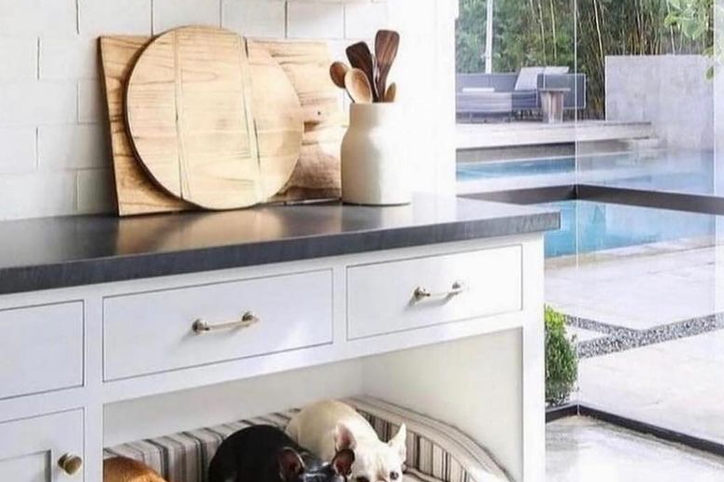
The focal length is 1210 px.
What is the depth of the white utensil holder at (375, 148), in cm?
285.5
